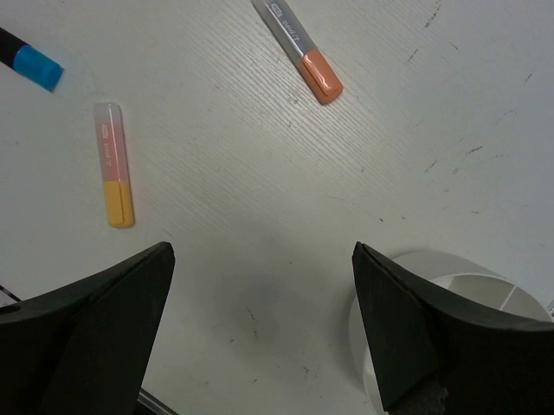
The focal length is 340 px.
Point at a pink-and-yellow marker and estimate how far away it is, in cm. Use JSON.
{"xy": [108, 121], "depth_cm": 31.5}
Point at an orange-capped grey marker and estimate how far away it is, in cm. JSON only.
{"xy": [297, 39], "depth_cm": 29.9}
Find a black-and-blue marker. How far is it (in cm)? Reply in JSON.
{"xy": [18, 55], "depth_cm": 30.2}
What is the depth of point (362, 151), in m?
0.323
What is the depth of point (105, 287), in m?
0.093
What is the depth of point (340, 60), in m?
0.312
